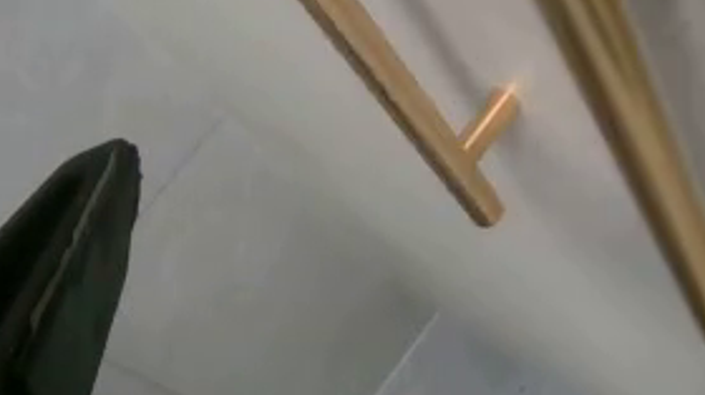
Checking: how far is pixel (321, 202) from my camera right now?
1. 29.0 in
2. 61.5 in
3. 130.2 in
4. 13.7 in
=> 1.
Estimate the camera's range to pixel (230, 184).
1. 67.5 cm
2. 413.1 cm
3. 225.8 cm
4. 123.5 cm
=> 1.
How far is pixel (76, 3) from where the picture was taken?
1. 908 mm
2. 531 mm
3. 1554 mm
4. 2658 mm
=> 2.
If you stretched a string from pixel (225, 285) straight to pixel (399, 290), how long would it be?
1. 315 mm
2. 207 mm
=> 2.
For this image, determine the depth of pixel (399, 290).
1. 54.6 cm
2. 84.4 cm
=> 2.
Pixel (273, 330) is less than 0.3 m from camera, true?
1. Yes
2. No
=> 2.
